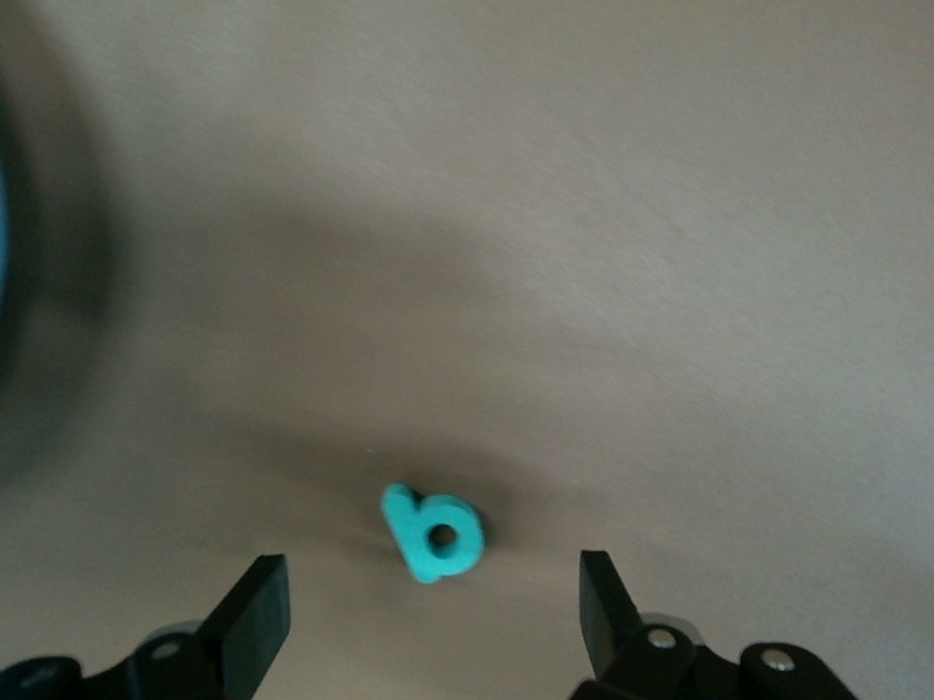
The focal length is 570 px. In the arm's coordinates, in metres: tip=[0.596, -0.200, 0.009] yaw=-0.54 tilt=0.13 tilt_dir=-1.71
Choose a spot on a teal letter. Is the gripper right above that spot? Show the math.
Teal letter: at (434, 534)
Where the gripper would land: (436, 548)
Offset right in the image ≈ -0.001 m
Offset up in the image ≈ 0.002 m
Image right, in the arm's axes = (cos(yaw), sin(yaw)) = (cos(-0.54), sin(-0.54)) = (0.858, -0.514)
Image up, in the arm's axes = (-sin(yaw), cos(yaw)) = (0.514, 0.858)
Move = offset right · image right + offset up · image up = -0.001 · (0.858, -0.514) + 0.002 · (0.514, 0.858) = (0.000, 0.002) m
New position = tip + move = (0.596, -0.200) + (0.000, 0.002) = (0.596, -0.198) m
Length of the move = √(0.000² + 0.002²) = 0.002 m
Lined up (within 0.02 m)? 0.002 < 0.02, so yes
